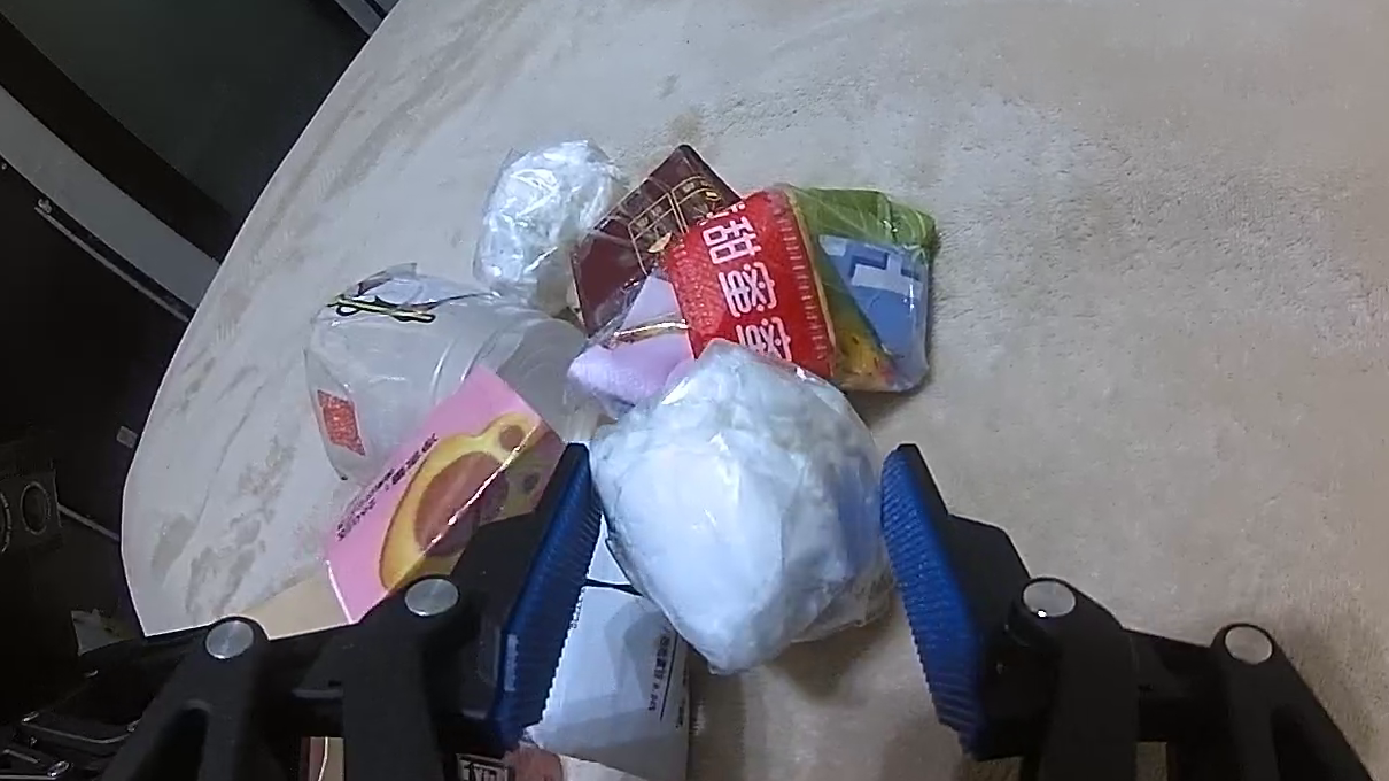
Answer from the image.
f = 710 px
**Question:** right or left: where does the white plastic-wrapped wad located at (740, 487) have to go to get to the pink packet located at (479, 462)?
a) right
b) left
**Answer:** b

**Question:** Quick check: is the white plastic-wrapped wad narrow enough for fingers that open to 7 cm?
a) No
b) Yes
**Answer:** b

